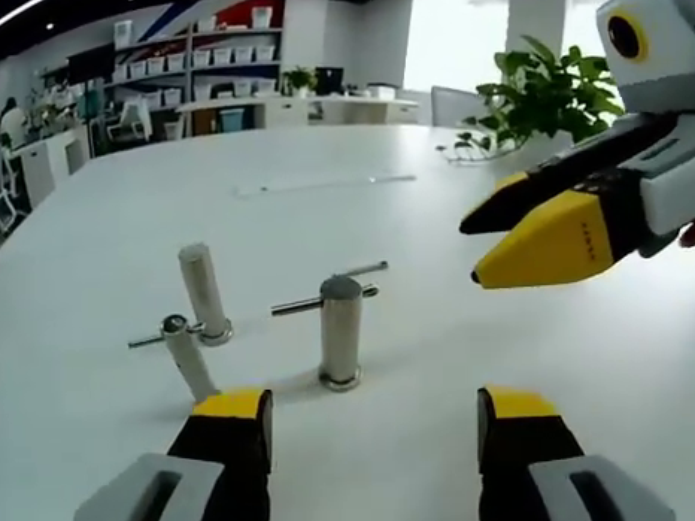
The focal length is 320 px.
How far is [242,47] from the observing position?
3.887m

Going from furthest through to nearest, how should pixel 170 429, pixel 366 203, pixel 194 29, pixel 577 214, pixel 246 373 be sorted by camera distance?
1. pixel 194 29
2. pixel 366 203
3. pixel 246 373
4. pixel 170 429
5. pixel 577 214

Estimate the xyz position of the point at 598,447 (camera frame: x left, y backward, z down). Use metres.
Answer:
(-0.146, -0.117, 0.113)

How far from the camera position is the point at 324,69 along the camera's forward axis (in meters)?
3.168

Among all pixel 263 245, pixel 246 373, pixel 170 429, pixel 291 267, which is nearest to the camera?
pixel 170 429

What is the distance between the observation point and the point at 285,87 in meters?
3.015

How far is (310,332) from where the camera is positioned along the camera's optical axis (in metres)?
0.207

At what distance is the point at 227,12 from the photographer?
146.69 inches

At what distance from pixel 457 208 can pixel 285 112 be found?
2530mm

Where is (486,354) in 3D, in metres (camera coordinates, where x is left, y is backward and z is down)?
(-0.093, -0.192, 0.064)

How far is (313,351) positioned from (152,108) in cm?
529.4

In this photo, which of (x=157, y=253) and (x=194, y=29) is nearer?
(x=157, y=253)

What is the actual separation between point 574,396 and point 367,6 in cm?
599.3

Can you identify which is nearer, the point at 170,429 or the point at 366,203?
the point at 170,429

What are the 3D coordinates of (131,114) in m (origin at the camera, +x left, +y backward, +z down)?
(3.096, -3.360, -2.028)

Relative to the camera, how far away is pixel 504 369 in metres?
0.179

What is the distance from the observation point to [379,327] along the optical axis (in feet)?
0.700

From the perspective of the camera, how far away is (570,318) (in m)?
0.219

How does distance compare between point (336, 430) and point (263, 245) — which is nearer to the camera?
point (336, 430)

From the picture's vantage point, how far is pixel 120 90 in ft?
11.413

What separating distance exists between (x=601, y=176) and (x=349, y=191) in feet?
1.228

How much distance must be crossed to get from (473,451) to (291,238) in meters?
0.252

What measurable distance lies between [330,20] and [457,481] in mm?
5907
